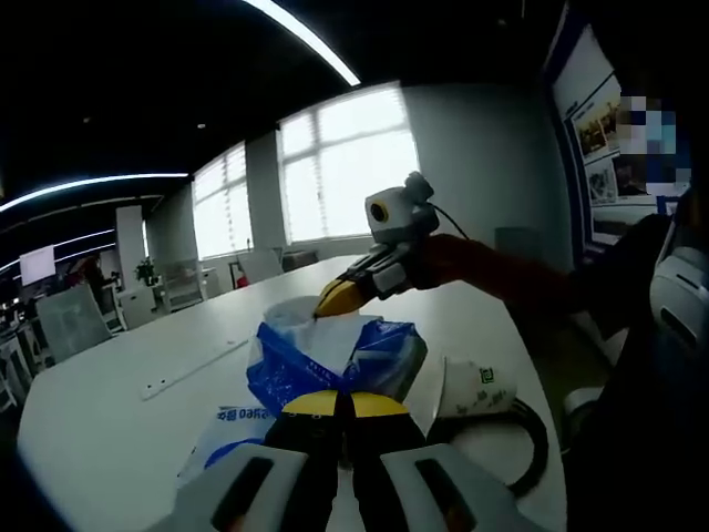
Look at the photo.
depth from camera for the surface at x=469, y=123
171.6 cm.
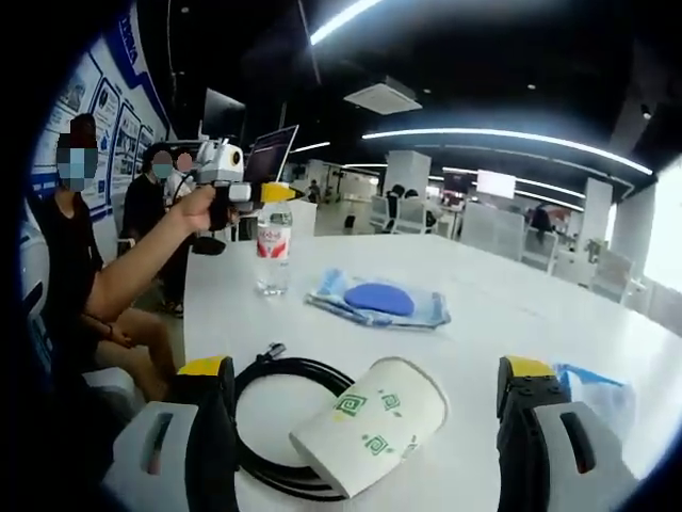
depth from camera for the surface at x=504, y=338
30.2 cm.
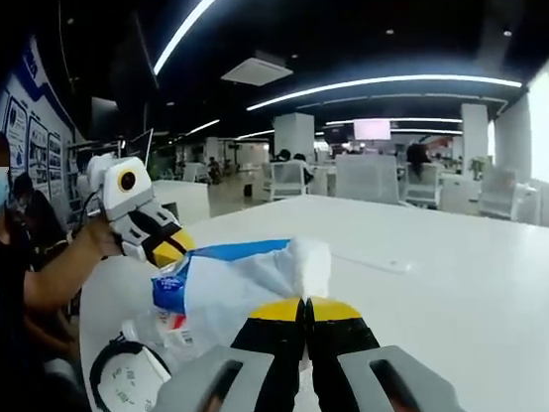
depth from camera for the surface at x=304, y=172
307.5 cm.
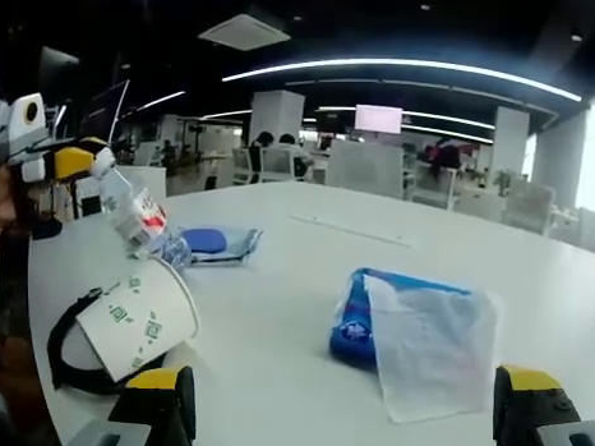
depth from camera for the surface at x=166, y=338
16.6 cm.
